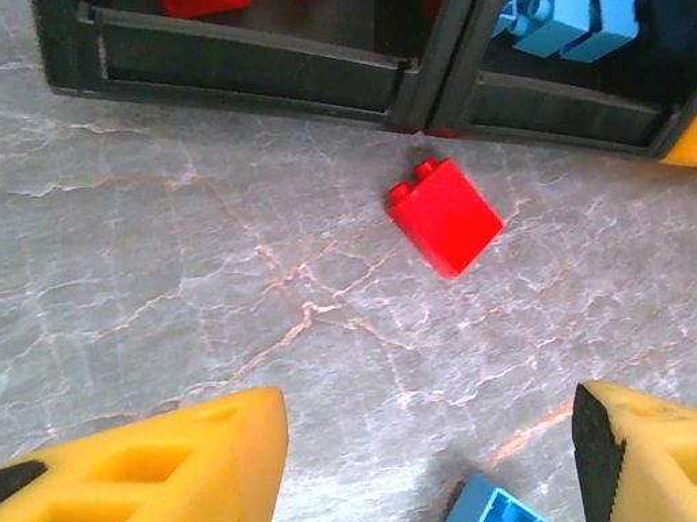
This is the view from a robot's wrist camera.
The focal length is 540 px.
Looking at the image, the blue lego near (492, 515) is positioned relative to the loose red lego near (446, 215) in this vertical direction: down.
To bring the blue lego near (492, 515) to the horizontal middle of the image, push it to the left.
